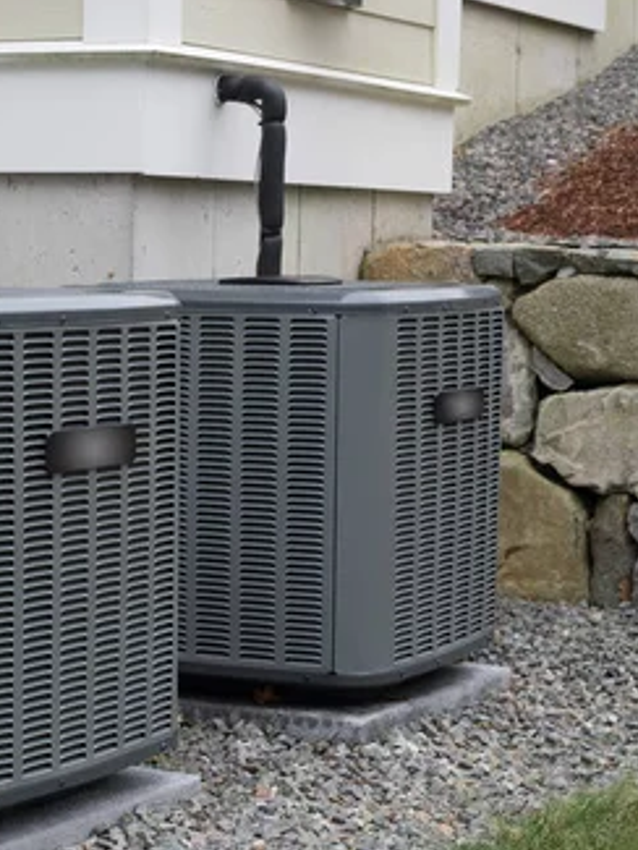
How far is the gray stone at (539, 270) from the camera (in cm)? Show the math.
Endpoints: (513, 267), (565, 267)
Physical size ≈ 16.0 cm
Apparent size = 565 - 513 = 52 px
Focal length ≈ 2360 px
Depth = focal length × physical size / apparent size = 2360 × 16.0 / 52 = 726.2 cm
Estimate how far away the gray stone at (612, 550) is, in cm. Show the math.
Endpoints: (610, 495), (613, 607)
Physical size ≈ 33.8 cm
Apparent size = √((613 - 610)² + (607 - 495)²) = 112 px
Depth = focal length × physical size / apparent size = 2360 × 33.8 / 112 = 712.2 cm
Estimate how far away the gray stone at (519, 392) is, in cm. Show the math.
Endpoints: (513, 324), (510, 447)
Physical size ≈ 37.6 cm
Apparent size = √((513 - 510)² + (447 - 324)²) = 123 px
Depth = focal length × physical size / apparent size = 2360 × 37.6 / 123 = 721.4 cm
